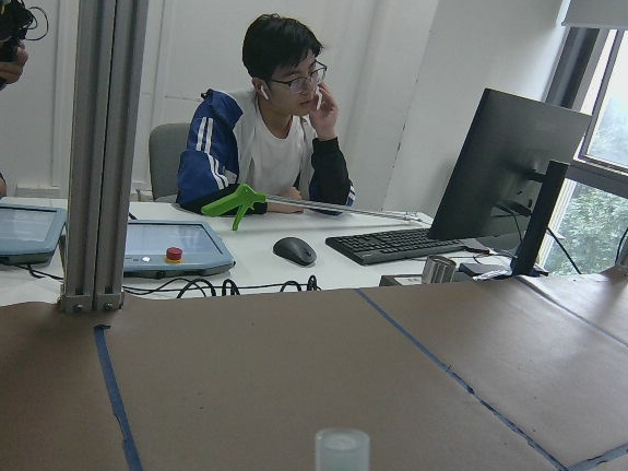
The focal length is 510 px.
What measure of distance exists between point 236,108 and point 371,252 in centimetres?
55.2

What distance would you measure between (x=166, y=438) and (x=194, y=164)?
37.98 inches

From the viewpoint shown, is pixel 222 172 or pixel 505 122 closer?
pixel 505 122

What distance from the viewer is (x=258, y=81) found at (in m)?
1.344

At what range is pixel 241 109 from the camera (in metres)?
1.416

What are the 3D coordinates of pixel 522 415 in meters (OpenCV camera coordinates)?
(0.246, 0.213, 0.599)

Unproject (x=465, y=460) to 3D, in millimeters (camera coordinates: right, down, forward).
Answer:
(151, 224, 505)

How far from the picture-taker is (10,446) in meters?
0.404

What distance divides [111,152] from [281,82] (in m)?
0.852

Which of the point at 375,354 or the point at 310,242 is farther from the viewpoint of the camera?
the point at 310,242

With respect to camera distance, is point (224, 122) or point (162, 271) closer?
point (162, 271)

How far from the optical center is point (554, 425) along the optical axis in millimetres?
594

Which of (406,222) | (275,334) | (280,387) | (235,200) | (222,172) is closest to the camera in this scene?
(280,387)

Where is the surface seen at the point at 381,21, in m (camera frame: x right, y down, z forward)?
(0.317, -1.002, 2.394)

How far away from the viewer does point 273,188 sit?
1.522 metres

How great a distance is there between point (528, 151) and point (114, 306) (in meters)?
0.934

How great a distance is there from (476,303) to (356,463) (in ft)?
2.623

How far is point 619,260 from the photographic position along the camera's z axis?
4.016 feet

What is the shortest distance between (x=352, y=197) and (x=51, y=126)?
1.444 m

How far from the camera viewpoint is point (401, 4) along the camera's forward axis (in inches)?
91.22

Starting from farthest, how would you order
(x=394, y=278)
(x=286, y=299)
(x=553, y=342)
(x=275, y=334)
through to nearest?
(x=394, y=278) → (x=553, y=342) → (x=286, y=299) → (x=275, y=334)

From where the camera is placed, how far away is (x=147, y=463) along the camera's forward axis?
1.367 ft

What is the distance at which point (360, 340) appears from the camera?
2.243 feet
